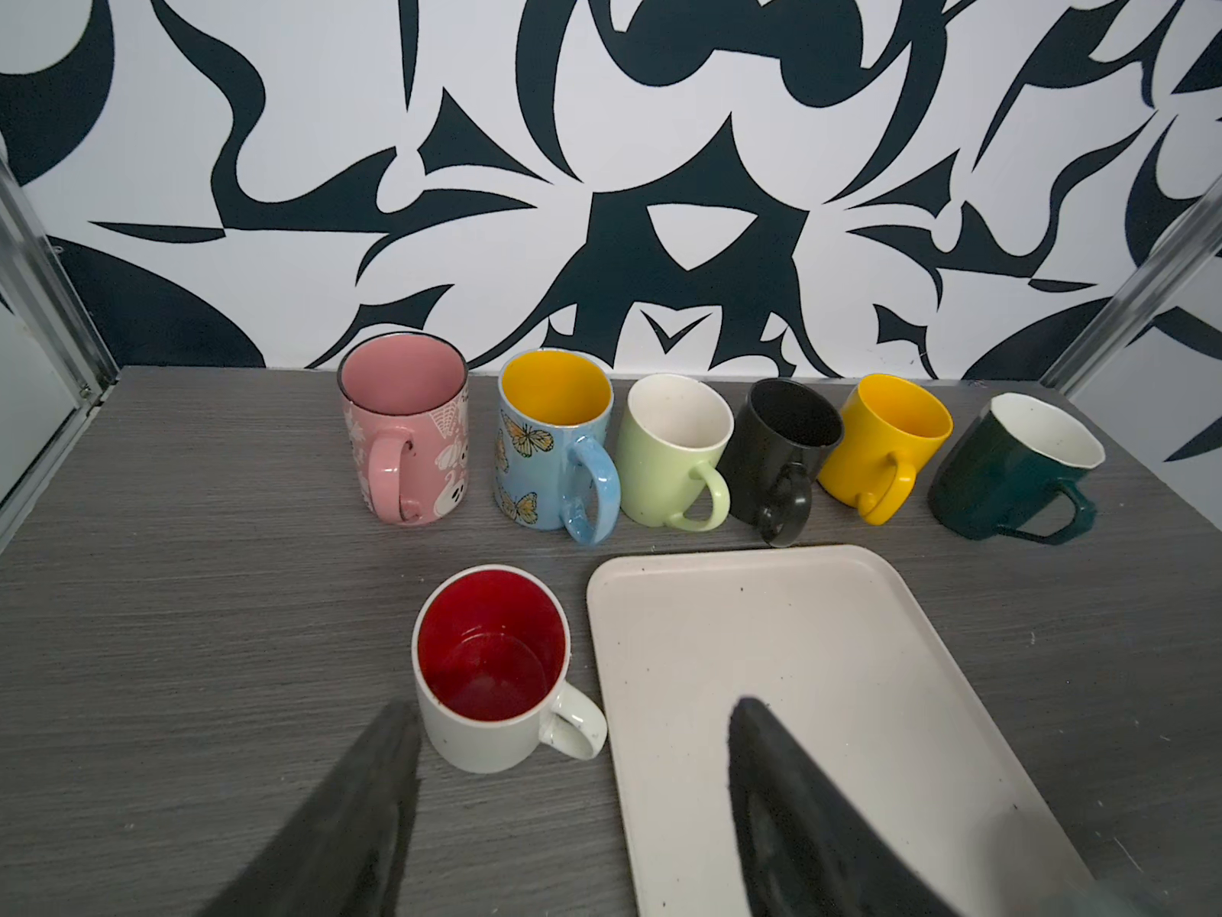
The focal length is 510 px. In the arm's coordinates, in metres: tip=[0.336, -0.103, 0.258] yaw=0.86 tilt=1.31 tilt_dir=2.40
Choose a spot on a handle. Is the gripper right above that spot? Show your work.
Handle: pixel (573, 730)
Spot straight below the gripper: below the picture
Gap right in the picture ≈ 0.030 m
Gap up in the picture ≈ 0.073 m
Picture right, in the arm's axes = (cos(yaw), sin(yaw)) = (cos(0.86), sin(0.86)) = (0.652, 0.758)
Picture up, in the arm's axes = (-sin(yaw), cos(yaw)) = (-0.758, 0.652)
Move = gap right · picture right + gap up · picture up = 0.030 · (0.652, 0.758) + 0.073 · (-0.758, 0.652) = (-0.036, 0.070) m
New position = tip + move = (0.336, -0.103) + (-0.036, 0.070) = (0.300, -0.033) m
Length of the move = √((-0.036)² + 0.070²) = 0.079 m
Lined up (within 0.02 m)? 0.079 ≥ 0.02, so no
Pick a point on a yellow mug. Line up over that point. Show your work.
Yellow mug: pixel (888, 453)
Spot straight below the gripper: below the picture
Gap right in the picture ≈ 0.296 m
Gap up in the picture ≈ 0.275 m
Picture right, in the arm's axes = (cos(yaw), sin(yaw)) = (cos(0.86), sin(0.86)) = (0.652, 0.758)
Picture up, in the arm's axes = (-sin(yaw), cos(yaw)) = (-0.758, 0.652)
Move = gap right · picture right + gap up · picture up = 0.296 · (0.652, 0.758) + 0.275 · (-0.758, 0.652) = (-0.015, 0.404) m
New position = tip + move = (0.336, -0.103) + (-0.015, 0.404) = (0.321, 0.301) m
Length of the move = √((-0.015)² + 0.404²) = 0.404 m
Lined up before the move (within 0.02 m)? 0.404 ≥ 0.02, so no
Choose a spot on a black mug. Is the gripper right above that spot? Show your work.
Black mug: pixel (776, 498)
Spot straight below the gripper: below the picture
Gap right in the picture ≈ 0.203 m
Gap up in the picture ≈ 0.249 m
Picture right, in the arm's axes = (cos(yaw), sin(yaw)) = (cos(0.86), sin(0.86)) = (0.652, 0.758)
Picture up, in the arm's axes = (-sin(yaw), cos(yaw)) = (-0.758, 0.652)
Move = gap right · picture right + gap up · picture up = 0.203 · (0.652, 0.758) + 0.249 · (-0.758, 0.652) = (-0.056, 0.316) m
New position = tip + move = (0.336, -0.103) + (-0.056, 0.316) = (0.280, 0.213) m
Length of the move = √((-0.056)² + 0.316²) = 0.321 m
Lined up (within 0.02 m)? 0.321 ≥ 0.02, so no
